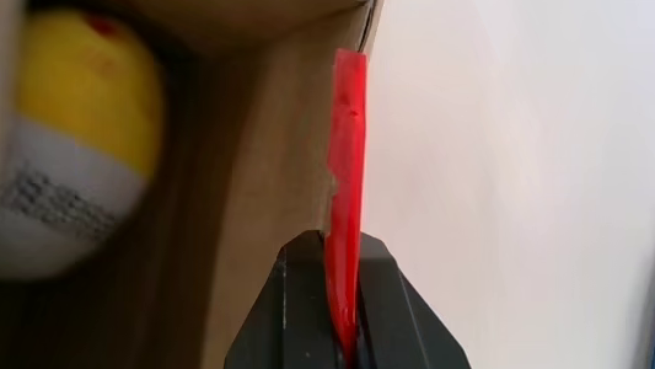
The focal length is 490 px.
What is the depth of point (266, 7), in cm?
13.3
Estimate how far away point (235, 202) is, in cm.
13.3
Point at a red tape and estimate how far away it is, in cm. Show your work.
Pixel: (348, 154)
Endpoints: (337, 334), (352, 50)
Span in the image = √((352 - 337)² + (334 - 50)²) = 284 px
Real span ≈ 4.3 cm
Depth = focal length · real span / span in the image = 490 · 4.3 / 284 = 7.4 cm
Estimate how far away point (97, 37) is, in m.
0.131
